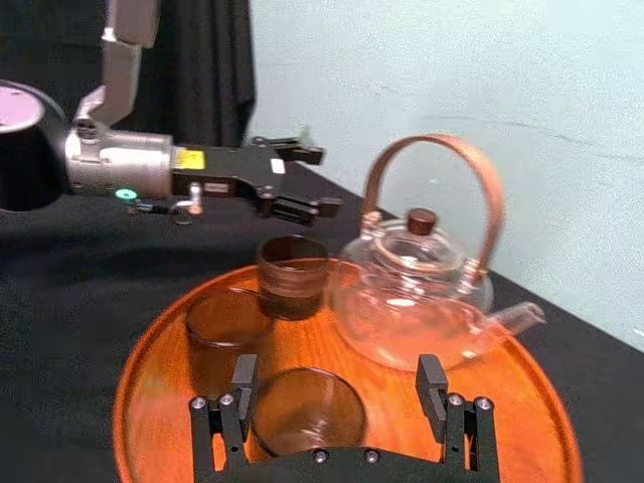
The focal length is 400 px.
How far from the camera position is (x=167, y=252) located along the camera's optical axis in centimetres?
48.0

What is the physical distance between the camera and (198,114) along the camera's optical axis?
95.4 cm

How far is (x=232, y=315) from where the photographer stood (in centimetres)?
32.9

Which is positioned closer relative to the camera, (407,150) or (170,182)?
(170,182)

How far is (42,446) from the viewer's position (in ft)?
0.822

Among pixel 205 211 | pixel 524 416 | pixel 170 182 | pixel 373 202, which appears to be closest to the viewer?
pixel 524 416

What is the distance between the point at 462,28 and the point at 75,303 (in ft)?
1.772

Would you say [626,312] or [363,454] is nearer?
[363,454]

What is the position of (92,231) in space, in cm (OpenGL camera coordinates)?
(-29.8, 2.0, -50.6)

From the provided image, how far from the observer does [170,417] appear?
272 millimetres

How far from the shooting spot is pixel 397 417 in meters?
0.292

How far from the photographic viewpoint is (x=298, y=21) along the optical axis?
768 mm

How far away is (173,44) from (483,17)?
73.3 cm

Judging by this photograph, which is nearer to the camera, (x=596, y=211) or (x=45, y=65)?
(x=596, y=211)

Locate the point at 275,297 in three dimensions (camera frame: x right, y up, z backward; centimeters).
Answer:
(-4.6, -4.6, -36.9)

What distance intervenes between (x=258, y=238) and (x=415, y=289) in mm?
275

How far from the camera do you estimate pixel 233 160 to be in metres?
0.362

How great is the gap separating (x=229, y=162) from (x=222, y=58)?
665 millimetres

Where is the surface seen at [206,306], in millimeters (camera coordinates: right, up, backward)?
(-93, -47, -313)

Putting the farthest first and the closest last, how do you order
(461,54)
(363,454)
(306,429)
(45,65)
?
(45,65)
(461,54)
(306,429)
(363,454)

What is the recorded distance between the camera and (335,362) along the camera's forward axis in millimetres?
336

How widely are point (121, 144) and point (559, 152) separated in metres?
0.436

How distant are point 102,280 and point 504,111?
1.622 feet
